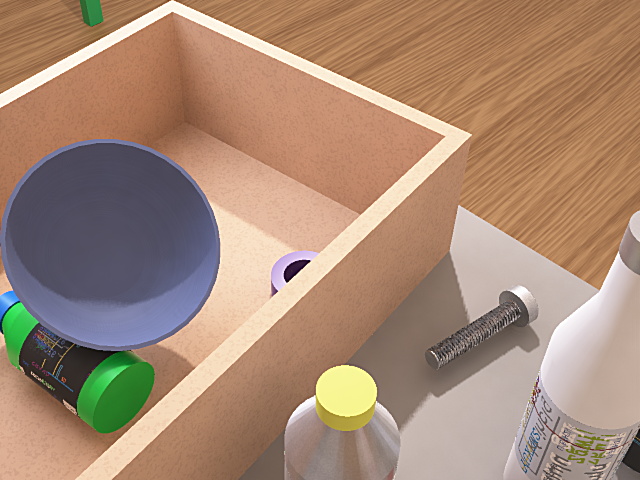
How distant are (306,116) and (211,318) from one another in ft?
0.602

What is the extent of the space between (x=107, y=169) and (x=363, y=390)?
0.266 m

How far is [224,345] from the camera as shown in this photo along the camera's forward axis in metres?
0.460

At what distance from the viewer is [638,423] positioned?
1.444ft

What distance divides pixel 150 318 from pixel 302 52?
182.4 cm

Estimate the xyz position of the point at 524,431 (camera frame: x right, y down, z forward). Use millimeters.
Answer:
(120, 113, 489)

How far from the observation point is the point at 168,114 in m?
0.769

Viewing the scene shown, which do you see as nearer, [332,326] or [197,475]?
[197,475]

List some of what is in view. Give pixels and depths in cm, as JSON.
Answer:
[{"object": "bottle", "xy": [76, 370], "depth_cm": 52.7}]

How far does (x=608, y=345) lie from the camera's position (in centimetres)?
40.7

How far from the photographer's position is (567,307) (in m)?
0.645

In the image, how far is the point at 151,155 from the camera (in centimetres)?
56.8

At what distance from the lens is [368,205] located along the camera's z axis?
695 mm

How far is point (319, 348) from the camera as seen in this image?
1.793 ft

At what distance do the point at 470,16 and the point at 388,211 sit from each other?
6.758 feet

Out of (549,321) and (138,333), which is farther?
(549,321)

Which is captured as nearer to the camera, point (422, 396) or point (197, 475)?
point (197, 475)

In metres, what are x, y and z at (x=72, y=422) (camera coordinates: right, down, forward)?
(-0.166, 0.122, 0.558)
